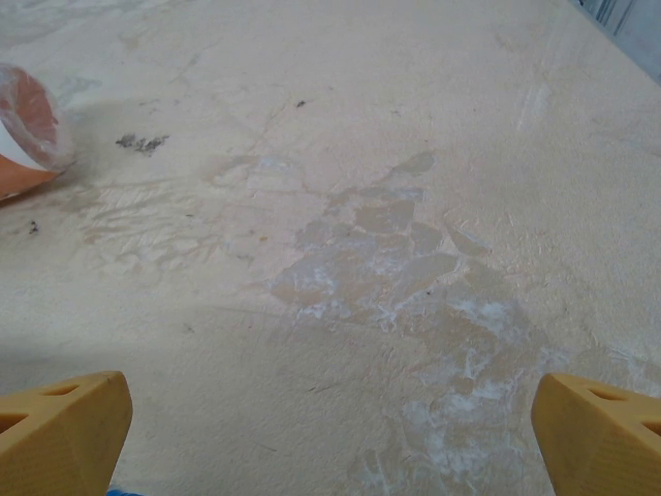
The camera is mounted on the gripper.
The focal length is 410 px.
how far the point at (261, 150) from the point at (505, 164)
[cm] 13.3 cm
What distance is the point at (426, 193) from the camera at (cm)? 20.5 cm
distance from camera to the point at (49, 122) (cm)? 20.4 cm
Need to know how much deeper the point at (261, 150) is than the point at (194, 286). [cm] 5.2 cm
